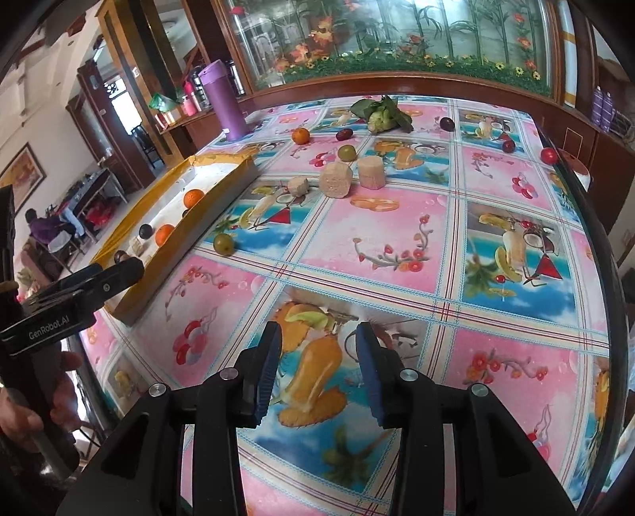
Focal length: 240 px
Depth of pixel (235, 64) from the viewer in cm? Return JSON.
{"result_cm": 107.8}
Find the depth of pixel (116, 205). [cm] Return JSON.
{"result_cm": 301.4}
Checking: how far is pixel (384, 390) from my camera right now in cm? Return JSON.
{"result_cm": 7.1}
